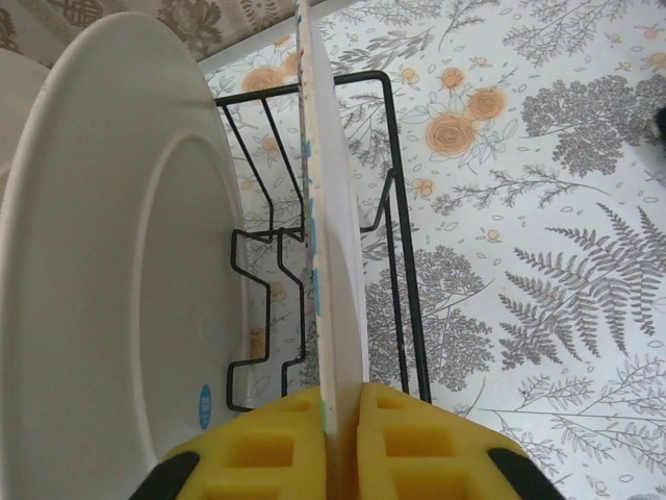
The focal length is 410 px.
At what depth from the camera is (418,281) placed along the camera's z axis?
0.313 meters

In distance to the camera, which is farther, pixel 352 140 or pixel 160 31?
pixel 352 140

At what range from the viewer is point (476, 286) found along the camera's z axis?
30.5 cm

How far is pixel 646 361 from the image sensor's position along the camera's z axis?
0.274m

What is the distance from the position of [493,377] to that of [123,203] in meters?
0.264

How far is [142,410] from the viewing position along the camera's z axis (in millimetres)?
124

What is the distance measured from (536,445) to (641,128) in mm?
255

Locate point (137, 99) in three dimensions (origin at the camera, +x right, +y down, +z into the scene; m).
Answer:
(-0.066, -0.050, 0.134)

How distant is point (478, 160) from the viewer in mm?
332

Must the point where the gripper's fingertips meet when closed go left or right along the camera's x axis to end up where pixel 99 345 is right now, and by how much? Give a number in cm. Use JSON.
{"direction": "left", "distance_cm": 6.3}

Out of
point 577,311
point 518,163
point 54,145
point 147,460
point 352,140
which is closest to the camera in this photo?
point 54,145

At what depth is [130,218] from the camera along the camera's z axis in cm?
12.3

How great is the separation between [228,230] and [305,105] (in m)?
0.183

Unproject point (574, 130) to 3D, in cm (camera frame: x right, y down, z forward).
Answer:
(19.3, -9.6, 32.6)

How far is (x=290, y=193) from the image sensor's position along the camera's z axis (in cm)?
35.0

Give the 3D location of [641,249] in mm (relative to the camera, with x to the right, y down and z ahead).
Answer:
(223, 0, 294)

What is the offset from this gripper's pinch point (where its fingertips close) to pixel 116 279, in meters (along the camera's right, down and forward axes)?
(-0.063, -0.027, 0.020)

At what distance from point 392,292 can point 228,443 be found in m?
0.249

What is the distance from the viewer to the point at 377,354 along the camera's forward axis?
0.995 ft

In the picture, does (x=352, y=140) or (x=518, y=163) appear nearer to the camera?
(x=518, y=163)

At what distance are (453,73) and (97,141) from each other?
0.325m

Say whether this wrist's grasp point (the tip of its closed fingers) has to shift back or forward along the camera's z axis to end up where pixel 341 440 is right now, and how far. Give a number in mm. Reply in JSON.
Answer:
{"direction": "back", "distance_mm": 22}

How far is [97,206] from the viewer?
0.106m

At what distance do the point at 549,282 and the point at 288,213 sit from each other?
0.692 feet

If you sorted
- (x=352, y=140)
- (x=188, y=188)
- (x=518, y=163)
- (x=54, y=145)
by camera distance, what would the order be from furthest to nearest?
(x=352, y=140), (x=518, y=163), (x=188, y=188), (x=54, y=145)

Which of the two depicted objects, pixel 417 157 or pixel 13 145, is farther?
pixel 417 157

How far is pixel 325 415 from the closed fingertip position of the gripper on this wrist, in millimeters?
24
